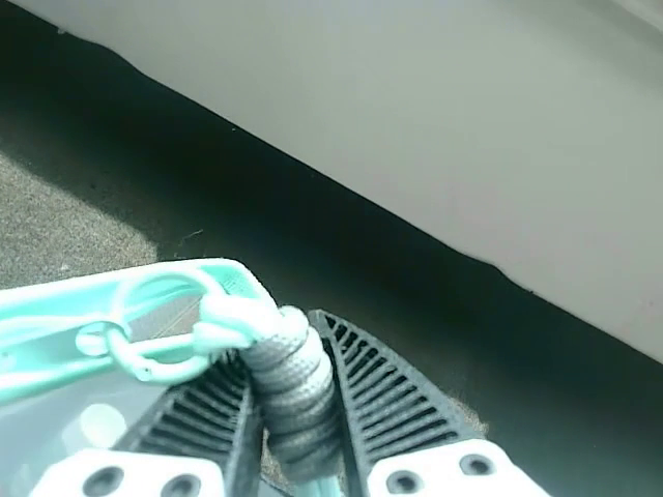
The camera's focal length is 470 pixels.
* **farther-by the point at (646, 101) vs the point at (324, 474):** 8.5 inches.
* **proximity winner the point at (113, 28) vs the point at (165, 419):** The point at (165, 419).
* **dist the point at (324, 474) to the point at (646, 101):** 13.4 inches.
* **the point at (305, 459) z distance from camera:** 4.2 inches.
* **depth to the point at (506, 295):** 36.1 inches.
